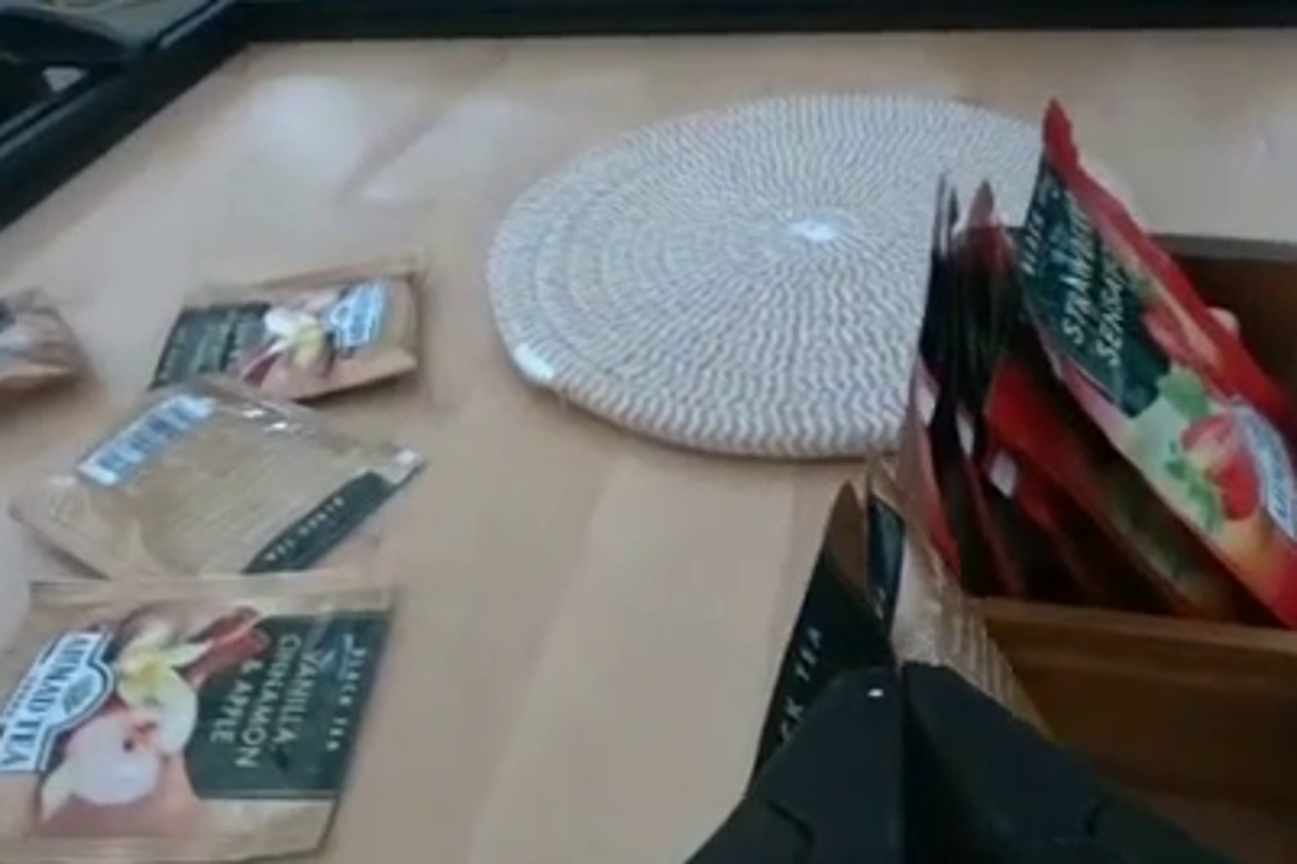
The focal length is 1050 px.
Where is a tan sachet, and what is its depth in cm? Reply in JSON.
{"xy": [231, 483], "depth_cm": 24.8}
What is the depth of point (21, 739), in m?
0.203
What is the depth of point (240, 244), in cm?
34.8
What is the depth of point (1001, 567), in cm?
15.4
